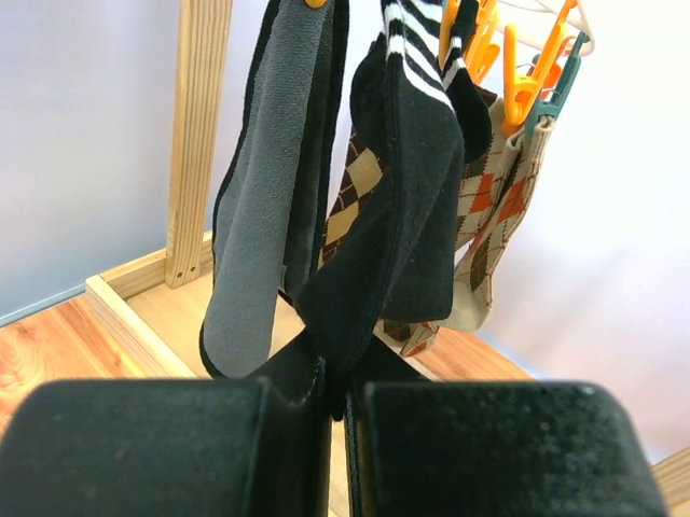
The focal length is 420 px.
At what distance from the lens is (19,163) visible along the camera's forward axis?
435 mm

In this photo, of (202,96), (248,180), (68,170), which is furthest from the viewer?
(68,170)

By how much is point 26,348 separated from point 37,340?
0.013 meters

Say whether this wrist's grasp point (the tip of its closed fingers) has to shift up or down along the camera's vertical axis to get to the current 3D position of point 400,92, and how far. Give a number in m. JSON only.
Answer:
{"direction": "up", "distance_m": 0.061}

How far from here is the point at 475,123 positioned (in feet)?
0.561

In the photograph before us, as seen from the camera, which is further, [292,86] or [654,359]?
[654,359]

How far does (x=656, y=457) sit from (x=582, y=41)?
0.296 meters

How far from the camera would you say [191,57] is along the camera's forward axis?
0.383 metres

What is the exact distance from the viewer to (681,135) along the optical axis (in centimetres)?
46.9

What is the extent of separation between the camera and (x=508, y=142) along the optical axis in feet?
0.906

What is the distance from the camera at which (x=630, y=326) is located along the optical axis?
0.570 metres

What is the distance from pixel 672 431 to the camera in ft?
1.929

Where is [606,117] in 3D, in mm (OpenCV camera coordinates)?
(323, -169, 501)

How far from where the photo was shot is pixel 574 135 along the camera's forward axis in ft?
1.730

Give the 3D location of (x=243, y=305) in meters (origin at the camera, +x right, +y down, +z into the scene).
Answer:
(-0.078, 0.039, 0.335)

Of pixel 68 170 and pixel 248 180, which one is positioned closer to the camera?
pixel 248 180

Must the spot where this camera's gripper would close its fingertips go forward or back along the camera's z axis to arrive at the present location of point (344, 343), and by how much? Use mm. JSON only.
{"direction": "back", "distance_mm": 57}

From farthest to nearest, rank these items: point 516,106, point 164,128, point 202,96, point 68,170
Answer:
point 164,128 > point 68,170 > point 202,96 > point 516,106

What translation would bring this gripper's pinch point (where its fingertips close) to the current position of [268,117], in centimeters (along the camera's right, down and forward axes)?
(-4.7, -11.4, 13.2)

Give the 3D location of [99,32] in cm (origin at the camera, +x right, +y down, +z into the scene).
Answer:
(-24.7, -23.0, 42.3)

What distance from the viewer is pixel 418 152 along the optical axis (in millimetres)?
105

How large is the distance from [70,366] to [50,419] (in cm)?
51.7

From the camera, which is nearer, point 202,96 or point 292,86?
point 292,86

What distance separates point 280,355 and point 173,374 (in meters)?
0.395

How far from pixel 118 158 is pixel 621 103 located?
2.028 ft

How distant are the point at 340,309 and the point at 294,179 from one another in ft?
0.735

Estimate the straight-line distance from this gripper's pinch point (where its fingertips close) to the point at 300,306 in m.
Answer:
0.046
